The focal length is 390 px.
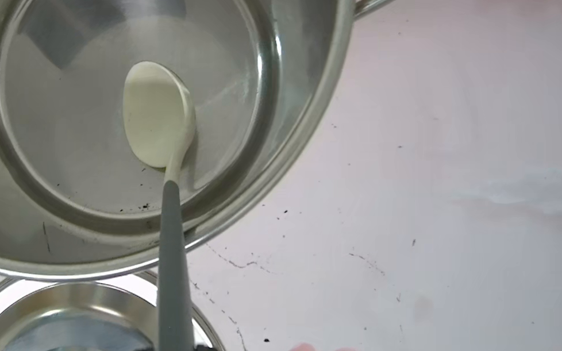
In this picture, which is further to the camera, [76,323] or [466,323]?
[466,323]

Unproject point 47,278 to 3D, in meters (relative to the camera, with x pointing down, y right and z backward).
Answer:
(0.042, -0.100, -0.150)

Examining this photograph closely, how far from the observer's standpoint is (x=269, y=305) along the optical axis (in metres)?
0.34

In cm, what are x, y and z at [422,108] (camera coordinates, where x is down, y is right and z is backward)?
(-5.4, 11.3, -37.1)

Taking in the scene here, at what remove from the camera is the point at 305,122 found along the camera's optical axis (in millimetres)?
176

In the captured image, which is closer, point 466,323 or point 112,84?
point 112,84

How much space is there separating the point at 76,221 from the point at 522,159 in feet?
1.23

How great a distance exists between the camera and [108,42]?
1.031 feet

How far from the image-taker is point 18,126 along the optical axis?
0.958ft

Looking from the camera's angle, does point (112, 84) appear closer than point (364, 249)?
Yes

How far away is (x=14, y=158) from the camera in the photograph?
28.7 centimetres

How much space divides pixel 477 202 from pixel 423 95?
92 millimetres

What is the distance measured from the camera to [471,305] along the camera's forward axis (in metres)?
0.37

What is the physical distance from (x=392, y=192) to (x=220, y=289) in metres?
0.16

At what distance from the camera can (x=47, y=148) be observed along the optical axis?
298 millimetres

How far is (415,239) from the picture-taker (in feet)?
1.20

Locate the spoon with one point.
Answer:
(159, 114)

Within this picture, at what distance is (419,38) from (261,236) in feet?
0.69
